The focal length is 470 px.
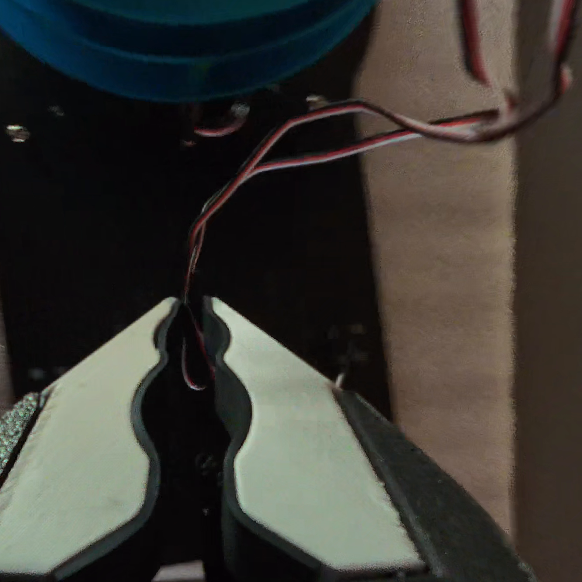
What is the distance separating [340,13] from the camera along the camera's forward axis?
0.12m

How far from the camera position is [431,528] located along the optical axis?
0.07 metres

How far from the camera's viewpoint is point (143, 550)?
6.4cm

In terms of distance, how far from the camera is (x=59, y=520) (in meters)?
0.06

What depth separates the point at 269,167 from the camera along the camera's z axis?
172 millimetres

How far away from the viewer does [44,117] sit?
0.15 meters

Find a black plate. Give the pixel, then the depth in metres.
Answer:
(172, 214), 0.161 metres

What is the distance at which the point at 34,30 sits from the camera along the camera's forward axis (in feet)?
0.35
